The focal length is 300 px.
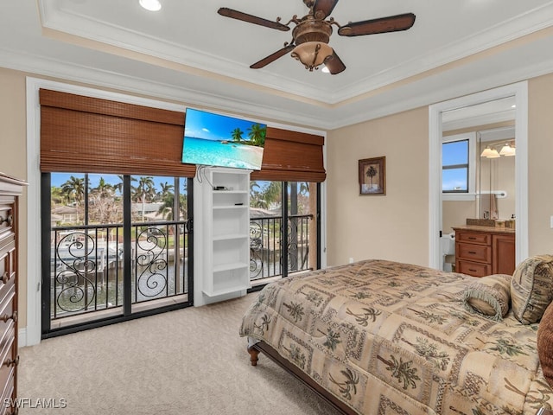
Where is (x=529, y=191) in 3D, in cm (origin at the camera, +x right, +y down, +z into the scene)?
(249, -16, 294)

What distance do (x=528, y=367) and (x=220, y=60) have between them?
134 inches

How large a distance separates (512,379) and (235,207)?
3097mm

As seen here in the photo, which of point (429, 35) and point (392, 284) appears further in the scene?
point (429, 35)

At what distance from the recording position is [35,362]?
7.93ft

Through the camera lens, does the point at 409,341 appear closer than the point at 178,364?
Yes

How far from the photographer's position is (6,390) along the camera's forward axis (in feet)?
4.11

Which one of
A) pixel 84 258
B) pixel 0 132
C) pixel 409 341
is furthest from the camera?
pixel 84 258

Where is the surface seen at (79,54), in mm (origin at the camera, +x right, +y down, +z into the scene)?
(-1750, -1359, 2641)

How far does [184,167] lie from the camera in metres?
3.55

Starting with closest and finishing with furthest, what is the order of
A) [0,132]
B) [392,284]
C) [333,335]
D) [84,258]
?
[333,335] < [392,284] < [0,132] < [84,258]

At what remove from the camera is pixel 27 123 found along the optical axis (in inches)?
106

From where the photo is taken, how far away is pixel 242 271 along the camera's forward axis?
4.02 metres

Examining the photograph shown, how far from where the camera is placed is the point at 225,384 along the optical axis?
217 centimetres

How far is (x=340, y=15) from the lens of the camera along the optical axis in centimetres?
250

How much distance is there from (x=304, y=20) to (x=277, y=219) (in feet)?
10.2

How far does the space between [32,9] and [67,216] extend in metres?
1.80

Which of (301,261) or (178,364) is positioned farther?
(301,261)

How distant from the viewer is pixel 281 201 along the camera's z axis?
15.4 ft

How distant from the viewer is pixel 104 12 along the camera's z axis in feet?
7.93

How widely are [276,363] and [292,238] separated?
111 inches

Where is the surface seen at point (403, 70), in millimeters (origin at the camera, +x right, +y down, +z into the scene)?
(1445, -1552, 3377)

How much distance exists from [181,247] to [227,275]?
2.46 ft
